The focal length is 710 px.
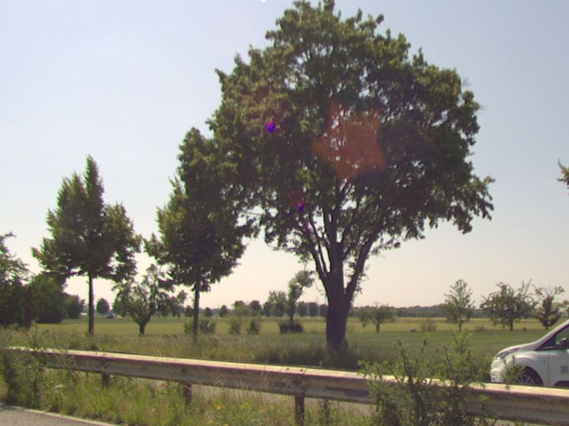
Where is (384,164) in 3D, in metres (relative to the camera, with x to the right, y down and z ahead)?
(2.82, -1.29, 19.91)

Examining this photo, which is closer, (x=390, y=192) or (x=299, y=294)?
(x=390, y=192)

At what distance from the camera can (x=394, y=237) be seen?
1051 inches

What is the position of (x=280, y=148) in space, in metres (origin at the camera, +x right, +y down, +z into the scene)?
(-0.10, -1.79, 20.70)

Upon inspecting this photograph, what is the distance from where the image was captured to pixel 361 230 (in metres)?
25.0

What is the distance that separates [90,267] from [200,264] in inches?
410

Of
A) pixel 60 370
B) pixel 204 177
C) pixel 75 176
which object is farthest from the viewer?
pixel 75 176

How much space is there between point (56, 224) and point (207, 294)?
411 inches

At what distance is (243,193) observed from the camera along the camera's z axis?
92.5 ft

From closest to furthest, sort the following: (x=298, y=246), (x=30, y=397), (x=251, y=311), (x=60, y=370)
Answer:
1. (x=30, y=397)
2. (x=60, y=370)
3. (x=298, y=246)
4. (x=251, y=311)

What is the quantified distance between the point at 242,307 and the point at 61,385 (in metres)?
58.5

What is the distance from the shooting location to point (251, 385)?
8.09 m

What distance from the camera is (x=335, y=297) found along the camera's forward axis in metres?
24.7

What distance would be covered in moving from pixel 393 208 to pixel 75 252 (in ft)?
70.7

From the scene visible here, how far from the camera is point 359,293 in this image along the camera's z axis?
1008 inches

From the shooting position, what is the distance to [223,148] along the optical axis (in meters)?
23.7

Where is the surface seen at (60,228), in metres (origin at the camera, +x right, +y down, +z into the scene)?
(-12.07, 0.90, 39.33)

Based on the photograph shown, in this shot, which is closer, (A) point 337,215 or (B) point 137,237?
(A) point 337,215

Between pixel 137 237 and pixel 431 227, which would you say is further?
pixel 137 237

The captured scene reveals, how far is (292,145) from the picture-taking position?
2055 cm

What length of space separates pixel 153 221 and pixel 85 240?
7885 millimetres

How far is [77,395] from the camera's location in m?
9.67

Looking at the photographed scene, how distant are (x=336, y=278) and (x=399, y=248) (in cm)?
338
